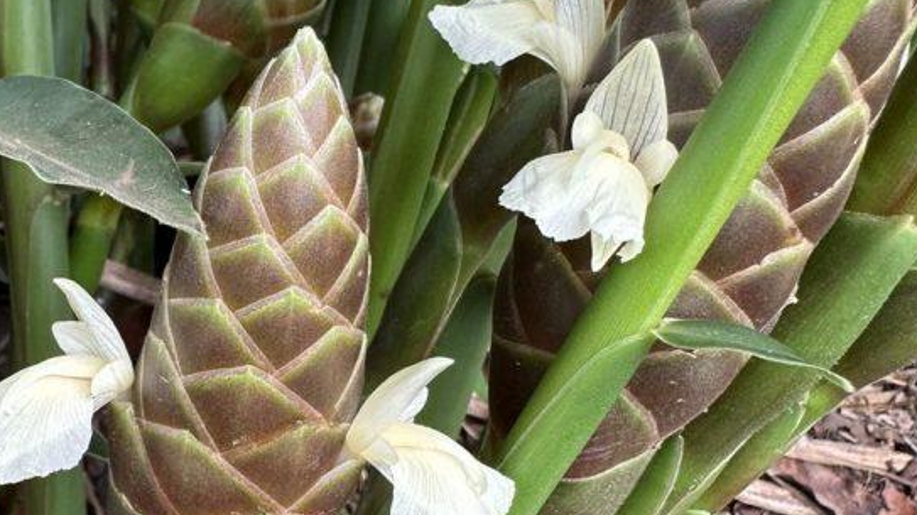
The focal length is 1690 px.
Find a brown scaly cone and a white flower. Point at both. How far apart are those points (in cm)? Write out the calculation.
Brown scaly cone: pixel (694, 65), depth ≈ 32.8 cm
White flower: pixel (603, 164), depth ≈ 31.1 cm
Gap across the image ≈ 2.9 cm
Depth gap = 32.8 - 31.1 = 1.7 cm
Distance = sqrt(gap across the image^2 + depth gap^2) = sqrt(2.9^2 + 1.7^2) = 3.4 cm
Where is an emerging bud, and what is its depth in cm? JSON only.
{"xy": [247, 365], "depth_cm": 32.9}
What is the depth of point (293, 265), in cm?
32.4
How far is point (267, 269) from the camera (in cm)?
32.4
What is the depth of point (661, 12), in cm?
33.2
